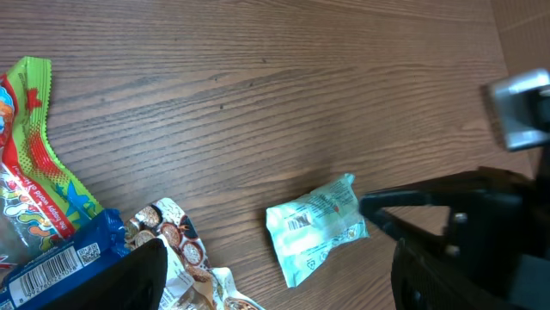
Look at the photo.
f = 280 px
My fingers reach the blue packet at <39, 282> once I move 14 cm left, 7 cm down and 5 cm forward.
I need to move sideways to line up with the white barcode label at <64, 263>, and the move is 13 cm left.
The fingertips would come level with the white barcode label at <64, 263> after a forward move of 6 cm.
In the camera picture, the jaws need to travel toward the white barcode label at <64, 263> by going down.
